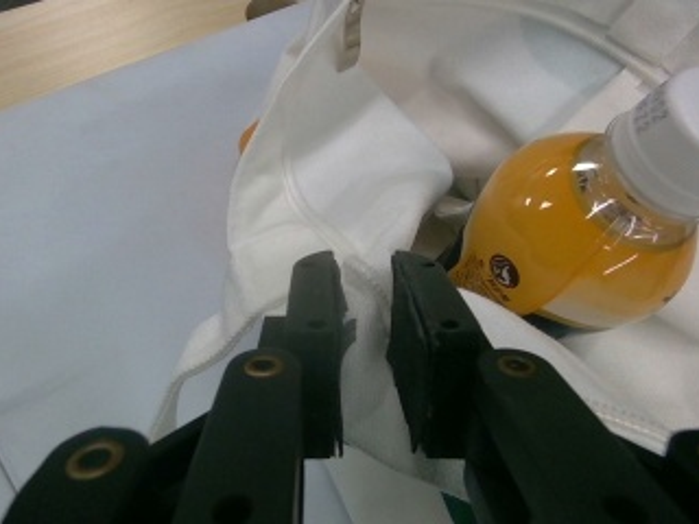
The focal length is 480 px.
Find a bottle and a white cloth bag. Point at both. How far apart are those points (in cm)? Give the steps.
Bottle: pixel (593, 206), depth ≈ 11.8 cm
White cloth bag: pixel (387, 132), depth ≈ 17.2 cm
Difference in the image plane ≈ 5.5 cm
Depth difference = 17.2 - 11.8 = 5.4 cm
Total distance = sqrt(difference in the image plane^2 + depth difference^2) = sqrt(5.5^2 + 5.4^2) = 7.7 cm
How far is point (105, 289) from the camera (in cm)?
22.7
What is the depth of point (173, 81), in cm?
28.9
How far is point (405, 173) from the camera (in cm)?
16.1
